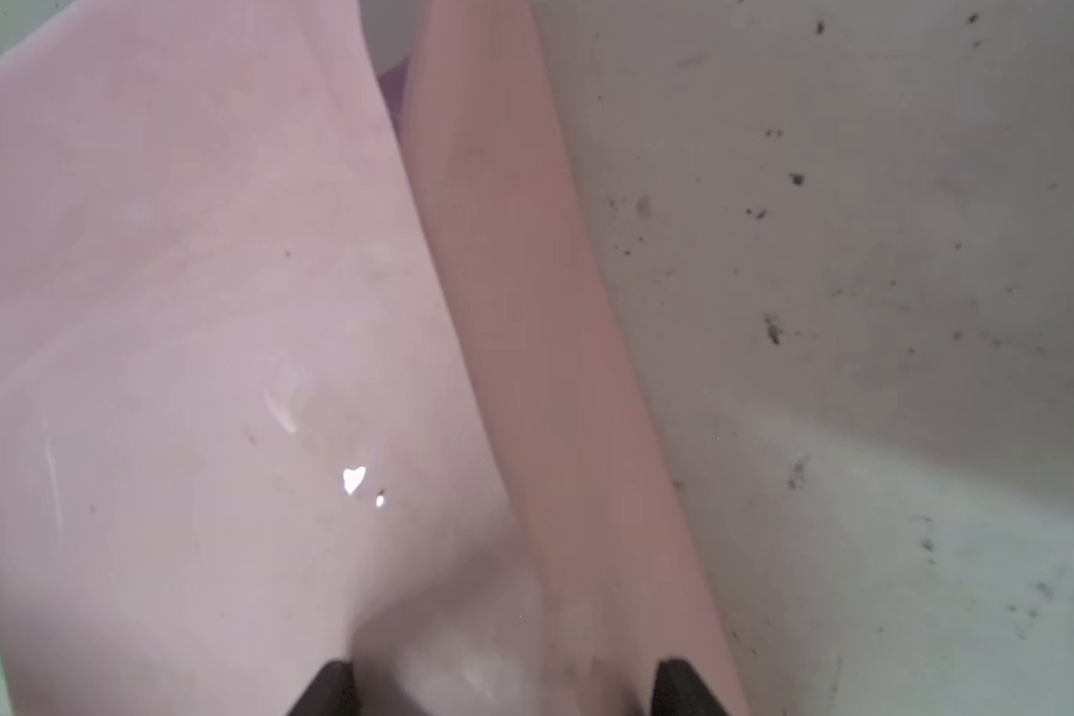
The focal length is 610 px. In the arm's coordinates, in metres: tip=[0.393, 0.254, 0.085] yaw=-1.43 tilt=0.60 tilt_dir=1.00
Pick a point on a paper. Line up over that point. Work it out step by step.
Paper: pixel (176, 335)
Going straight down, the gripper lands at: (497, 696)
Error right in the picture ≈ -0.053 m
Error up in the picture ≈ 0.051 m
Picture right, in the arm's axes = (cos(yaw), sin(yaw)) = (cos(-1.43), sin(-1.43)) = (0.140, -0.990)
Picture up, in the arm's axes = (-sin(yaw), cos(yaw)) = (0.990, 0.140)
Move = error right * picture right + error up * picture up = -0.053 * (0.140, -0.990) + 0.051 * (0.990, 0.140) = (0.043, 0.060) m
New position = tip + move = (0.393, 0.254) + (0.043, 0.060) = (0.436, 0.314) m
Length of the move = sqrt(0.043^2 + 0.060^2) = 0.074 m
Lined up before the move (within 0.02 m)? 0.074 >= 0.02, so no
